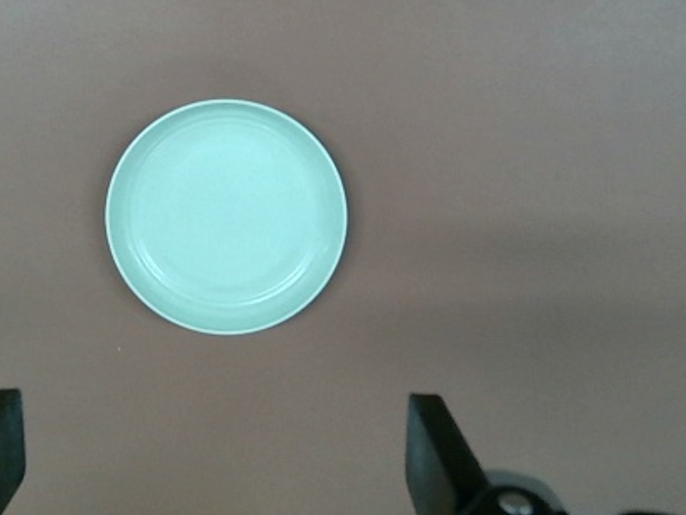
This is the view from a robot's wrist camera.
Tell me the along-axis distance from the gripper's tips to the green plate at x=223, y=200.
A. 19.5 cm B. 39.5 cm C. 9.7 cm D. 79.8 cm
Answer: B
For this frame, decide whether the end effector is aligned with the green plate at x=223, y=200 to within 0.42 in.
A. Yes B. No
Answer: B
